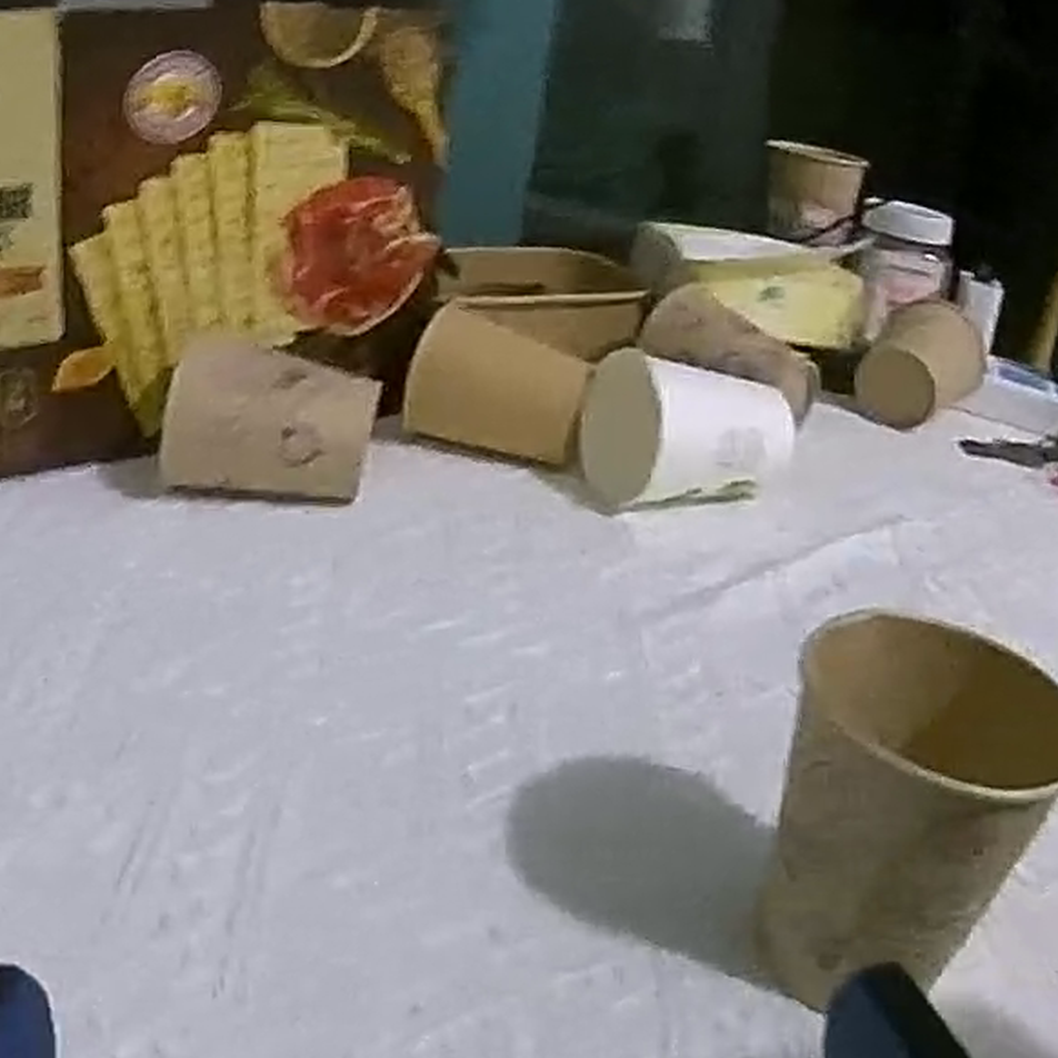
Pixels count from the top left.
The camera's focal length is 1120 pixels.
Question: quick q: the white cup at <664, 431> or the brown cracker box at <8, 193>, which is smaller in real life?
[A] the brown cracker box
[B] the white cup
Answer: B

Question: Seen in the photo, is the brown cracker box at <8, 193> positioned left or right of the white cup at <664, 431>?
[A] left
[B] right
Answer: A

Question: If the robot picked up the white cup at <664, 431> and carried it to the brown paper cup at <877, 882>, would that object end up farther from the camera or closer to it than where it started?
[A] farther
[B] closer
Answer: B

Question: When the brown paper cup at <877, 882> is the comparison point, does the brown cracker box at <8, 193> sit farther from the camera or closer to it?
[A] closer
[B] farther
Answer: B

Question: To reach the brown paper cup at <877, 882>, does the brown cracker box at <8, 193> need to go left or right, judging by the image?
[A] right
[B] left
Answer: A

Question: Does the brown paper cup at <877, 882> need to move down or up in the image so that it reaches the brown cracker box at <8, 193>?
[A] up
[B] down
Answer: A

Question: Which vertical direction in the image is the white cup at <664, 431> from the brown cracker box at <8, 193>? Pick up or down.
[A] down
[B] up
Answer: A

